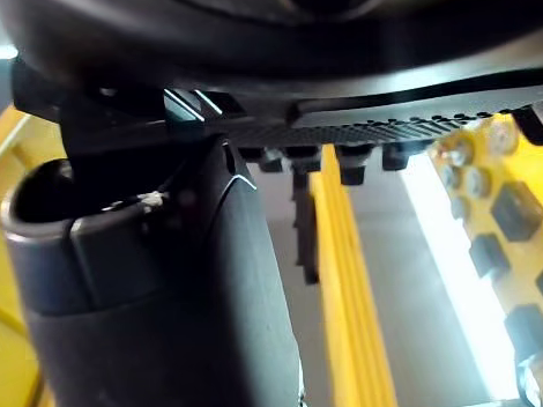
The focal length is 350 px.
Quick sanity check: the spot at pixel (111, 109) more than 14 cm out from the camera? Yes or no? Answer: No.
Compute the depth of the spot at pixel (407, 90) in camera coordinates. Answer: That's 6.9 cm.
How far off is the spot at pixel (216, 184) from whoever took this picture? Answer: About 6.5 cm.
Distance between the spot at pixel (225, 404) and the spot at pixel (248, 227) please Answer: I'd say 3.5 cm.
what depth is the spot at pixel (215, 65) at Answer: About 6.0 cm.
From the viewpoint of this shot, is the spot at pixel (225, 404) under 3 cm away? Yes or no? Answer: No.
How far off is the spot at pixel (248, 227) from whoever took this picture? Answer: It's 8.0 cm away.
